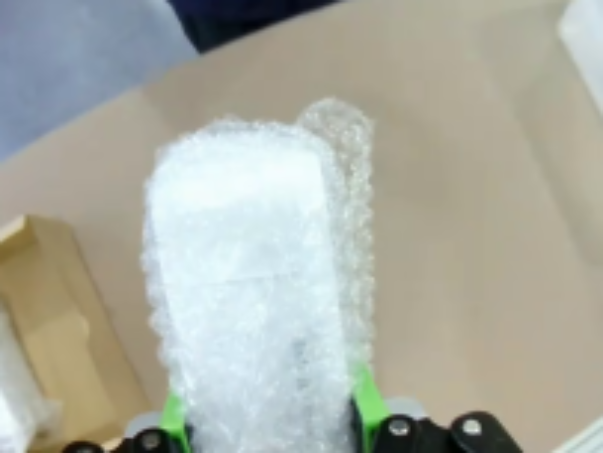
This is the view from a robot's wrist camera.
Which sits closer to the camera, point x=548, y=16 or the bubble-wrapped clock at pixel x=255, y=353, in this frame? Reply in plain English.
For point x=548, y=16 versus the bubble-wrapped clock at pixel x=255, y=353, closer to the camera is the bubble-wrapped clock at pixel x=255, y=353.

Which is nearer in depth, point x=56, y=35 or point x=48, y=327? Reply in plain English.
Of point x=56, y=35 and point x=48, y=327, the shallower in depth is point x=48, y=327.

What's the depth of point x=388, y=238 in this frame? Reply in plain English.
Point x=388, y=238 lies at roughly 47.2 centimeters from the camera.

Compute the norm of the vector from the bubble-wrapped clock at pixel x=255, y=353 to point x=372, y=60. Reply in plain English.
The actual distance between the bubble-wrapped clock at pixel x=255, y=353 and point x=372, y=60 is close to 44.9 centimeters.

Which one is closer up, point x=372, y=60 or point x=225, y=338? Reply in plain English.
For point x=372, y=60 versus point x=225, y=338, closer to the camera is point x=225, y=338.

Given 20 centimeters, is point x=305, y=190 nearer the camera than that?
Yes

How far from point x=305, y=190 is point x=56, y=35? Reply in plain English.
The actual distance between point x=56, y=35 and point x=305, y=190 is close to 181.2 centimeters.

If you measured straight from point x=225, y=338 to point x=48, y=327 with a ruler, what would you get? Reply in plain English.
A string stretched from point x=225, y=338 to point x=48, y=327 would measure 43.9 centimeters.

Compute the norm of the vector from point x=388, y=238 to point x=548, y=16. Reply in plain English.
Straight-line distance, point x=388, y=238 to point x=548, y=16: 38.6 centimeters.

